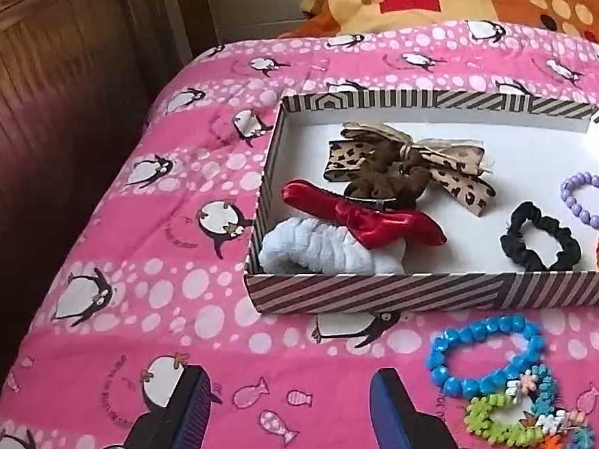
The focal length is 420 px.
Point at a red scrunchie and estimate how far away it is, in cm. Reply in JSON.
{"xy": [375, 228], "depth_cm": 23.6}
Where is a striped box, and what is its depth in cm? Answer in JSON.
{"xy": [302, 293], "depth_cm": 23.7}
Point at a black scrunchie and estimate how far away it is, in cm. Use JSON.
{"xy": [512, 240], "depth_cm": 25.4}
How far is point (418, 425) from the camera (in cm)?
9.1
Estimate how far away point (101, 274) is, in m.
0.29
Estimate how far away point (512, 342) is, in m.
0.22
